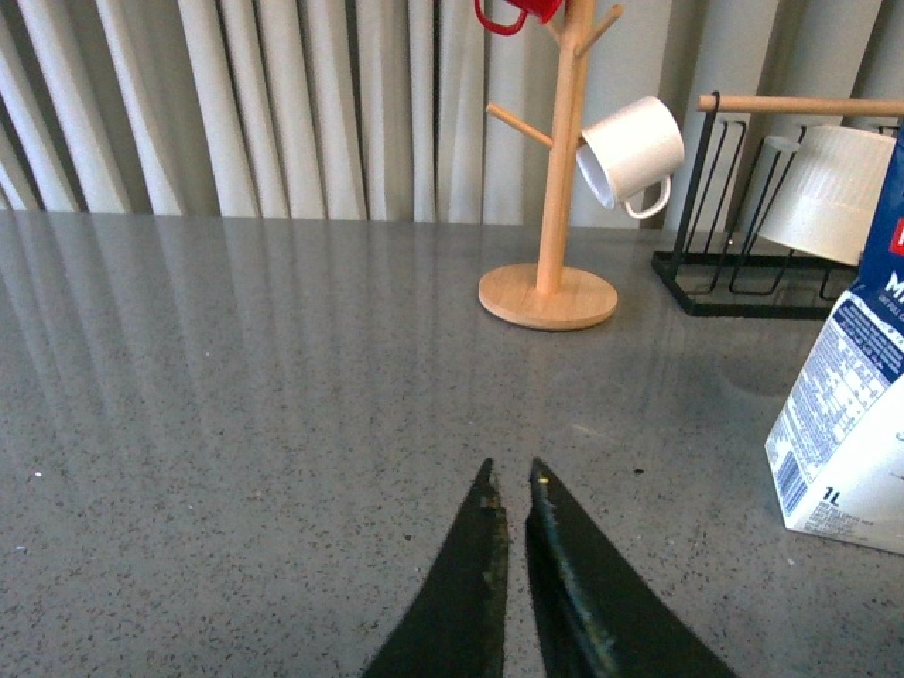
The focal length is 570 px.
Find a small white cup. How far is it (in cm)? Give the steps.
Position in the image: (632, 154)
Opposite edges: (590, 187), (681, 137)
Span in pixels = √((681 - 590)² + (187 - 137)²) = 104 px
True span ≈ 8.5 cm
Depth = focal length × true span / span in pixels = 570 × 8.5 / 104 = 46.6 cm
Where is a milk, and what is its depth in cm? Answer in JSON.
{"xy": [848, 411], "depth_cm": 25.8}
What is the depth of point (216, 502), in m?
0.294
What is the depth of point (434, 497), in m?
0.304
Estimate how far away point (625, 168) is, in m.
0.437
